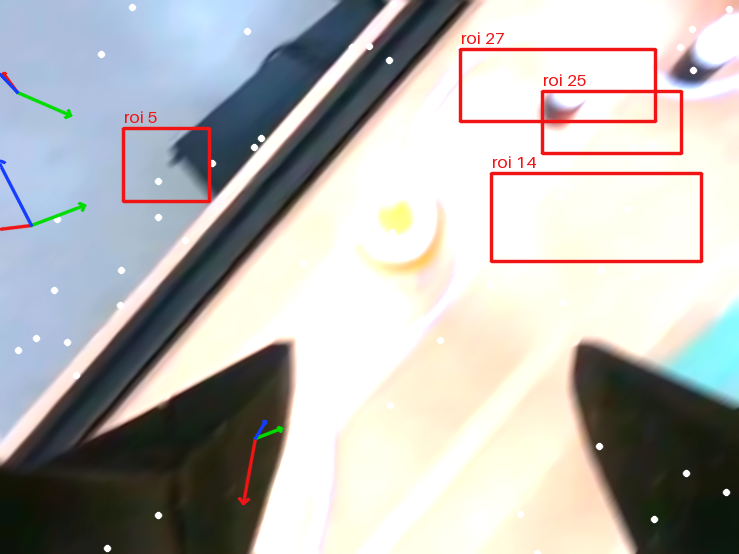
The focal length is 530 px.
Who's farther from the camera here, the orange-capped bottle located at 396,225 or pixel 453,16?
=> pixel 453,16
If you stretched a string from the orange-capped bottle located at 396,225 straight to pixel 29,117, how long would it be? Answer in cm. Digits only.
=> 130.7
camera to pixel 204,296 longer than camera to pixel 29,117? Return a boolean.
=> False
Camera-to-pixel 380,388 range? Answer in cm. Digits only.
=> 27.2
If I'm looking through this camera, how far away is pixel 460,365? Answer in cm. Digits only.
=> 26.9
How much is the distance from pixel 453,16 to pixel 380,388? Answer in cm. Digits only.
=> 20.8
